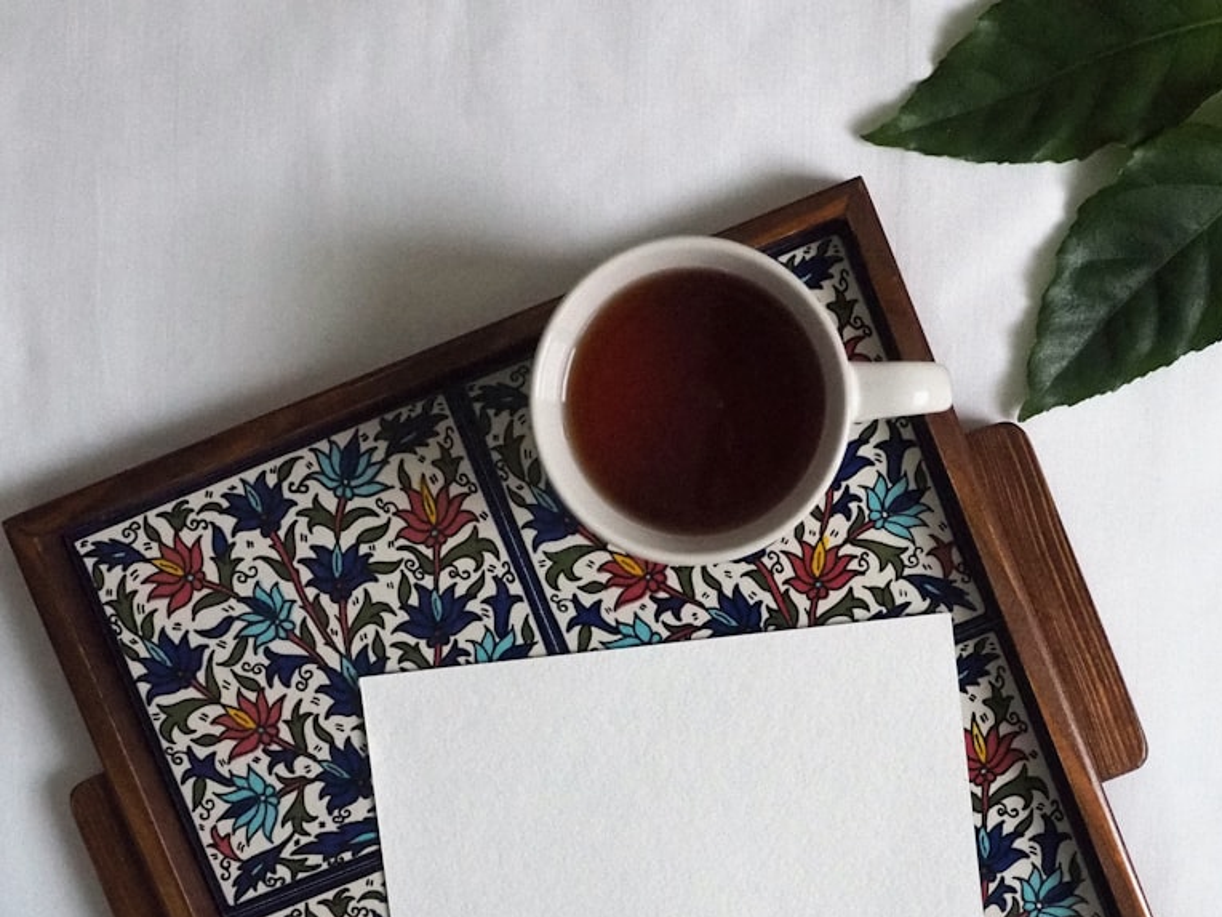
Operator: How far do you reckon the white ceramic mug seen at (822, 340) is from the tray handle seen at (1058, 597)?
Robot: About 117mm apart.
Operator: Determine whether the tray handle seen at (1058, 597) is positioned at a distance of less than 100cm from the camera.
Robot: yes
